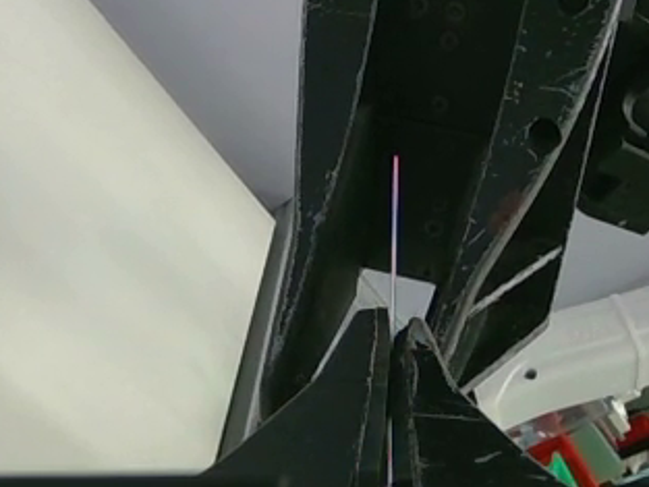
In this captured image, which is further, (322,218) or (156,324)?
(156,324)

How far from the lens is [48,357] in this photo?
45.1cm

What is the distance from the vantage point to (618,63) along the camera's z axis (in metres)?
0.301

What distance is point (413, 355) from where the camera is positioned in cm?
11.8

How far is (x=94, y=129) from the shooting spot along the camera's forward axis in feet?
1.932

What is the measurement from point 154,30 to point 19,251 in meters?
0.323

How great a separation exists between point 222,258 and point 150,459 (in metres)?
0.211

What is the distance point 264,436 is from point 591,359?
1.480 feet

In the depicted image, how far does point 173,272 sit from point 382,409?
505 mm

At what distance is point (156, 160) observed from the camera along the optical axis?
0.641 metres

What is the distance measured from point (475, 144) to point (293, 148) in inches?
22.73

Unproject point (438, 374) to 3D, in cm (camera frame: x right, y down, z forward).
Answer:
(1.6, 1.8, 11.0)

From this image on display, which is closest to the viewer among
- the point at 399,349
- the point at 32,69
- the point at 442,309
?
the point at 399,349

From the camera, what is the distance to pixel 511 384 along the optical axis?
501 millimetres

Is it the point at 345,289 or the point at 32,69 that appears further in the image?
the point at 32,69

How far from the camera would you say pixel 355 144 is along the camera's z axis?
200 mm

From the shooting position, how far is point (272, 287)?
2.293 ft

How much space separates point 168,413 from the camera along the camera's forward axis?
514mm

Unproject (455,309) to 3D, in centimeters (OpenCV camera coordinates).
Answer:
(2.9, 1.5, 18.0)

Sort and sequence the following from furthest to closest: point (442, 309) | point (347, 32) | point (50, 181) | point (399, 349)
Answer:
point (50, 181), point (347, 32), point (442, 309), point (399, 349)

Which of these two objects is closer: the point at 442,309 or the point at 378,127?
the point at 442,309

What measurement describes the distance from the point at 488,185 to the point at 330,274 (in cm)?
4.3

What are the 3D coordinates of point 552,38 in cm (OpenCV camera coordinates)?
(5.4, -4.8, 18.6)
